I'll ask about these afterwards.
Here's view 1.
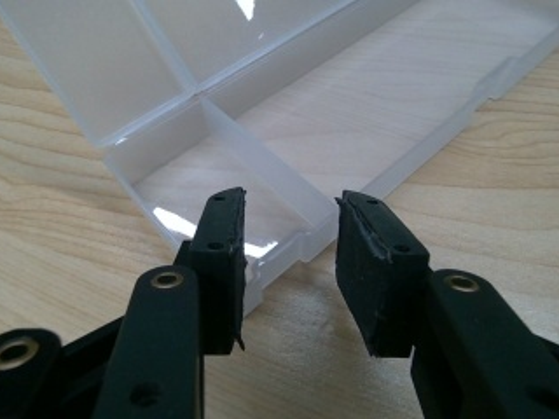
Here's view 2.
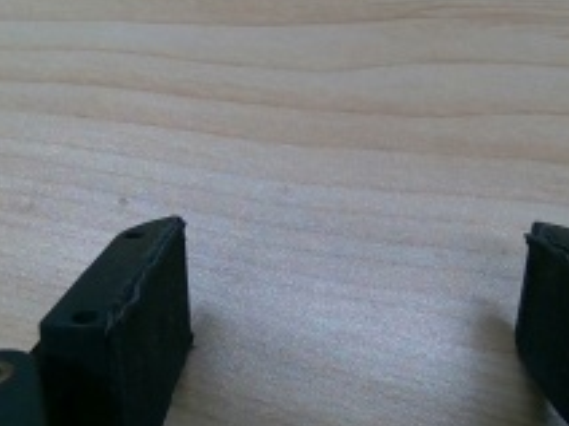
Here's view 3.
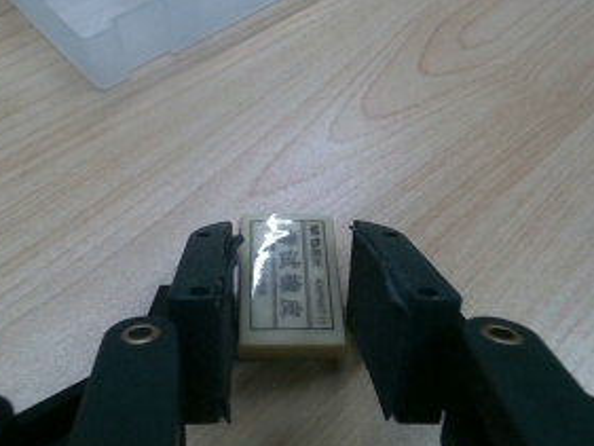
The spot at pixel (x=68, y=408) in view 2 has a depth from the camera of 6.6 centimeters.
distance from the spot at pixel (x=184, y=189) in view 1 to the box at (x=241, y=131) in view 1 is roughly 3.1 centimeters
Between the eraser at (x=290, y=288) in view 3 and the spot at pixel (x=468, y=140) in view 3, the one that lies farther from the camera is the spot at pixel (x=468, y=140) in view 3.
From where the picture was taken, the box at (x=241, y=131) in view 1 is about 13.2 centimeters away.
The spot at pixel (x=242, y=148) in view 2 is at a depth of 12.9 centimeters.
